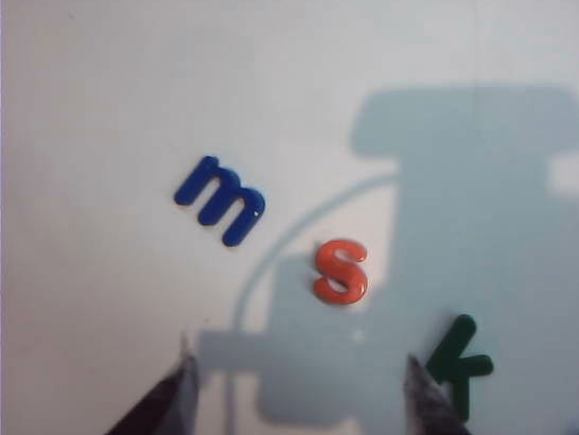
The distance from the gripper fingertips to the red letter is what? 8.3 centimeters, roughly.
